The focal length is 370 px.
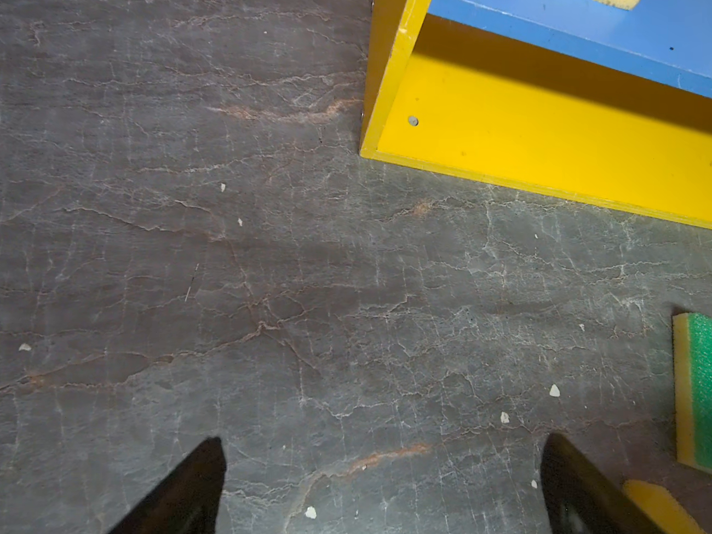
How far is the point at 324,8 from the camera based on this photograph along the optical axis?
35.0cm

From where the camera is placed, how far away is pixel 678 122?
1.244 ft

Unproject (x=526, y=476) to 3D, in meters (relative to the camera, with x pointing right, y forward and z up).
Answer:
(0.120, 0.258, -0.136)

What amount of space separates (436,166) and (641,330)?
0.737 feet

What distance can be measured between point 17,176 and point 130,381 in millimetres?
151

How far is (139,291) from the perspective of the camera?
0.825ft

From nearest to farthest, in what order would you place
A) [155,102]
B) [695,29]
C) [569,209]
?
1. [695,29]
2. [155,102]
3. [569,209]

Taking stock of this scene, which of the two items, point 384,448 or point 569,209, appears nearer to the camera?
point 384,448

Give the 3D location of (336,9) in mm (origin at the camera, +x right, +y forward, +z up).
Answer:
(-18, 352, 236)

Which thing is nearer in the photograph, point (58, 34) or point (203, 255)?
point (203, 255)

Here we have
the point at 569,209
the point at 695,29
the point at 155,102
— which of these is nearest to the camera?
the point at 695,29

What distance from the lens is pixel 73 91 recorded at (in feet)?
0.927

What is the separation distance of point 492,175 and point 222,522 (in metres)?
0.302

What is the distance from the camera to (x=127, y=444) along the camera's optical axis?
227 mm

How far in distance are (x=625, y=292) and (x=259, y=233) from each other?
31.9 cm

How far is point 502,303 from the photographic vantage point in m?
0.294

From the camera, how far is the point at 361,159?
30.9 centimetres

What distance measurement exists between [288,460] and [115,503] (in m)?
0.092

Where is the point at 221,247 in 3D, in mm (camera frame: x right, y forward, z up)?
(-93, 268, 13)

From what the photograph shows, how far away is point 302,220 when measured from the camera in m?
0.285

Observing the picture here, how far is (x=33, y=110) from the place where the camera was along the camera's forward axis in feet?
0.897

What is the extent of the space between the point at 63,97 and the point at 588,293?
1.441ft
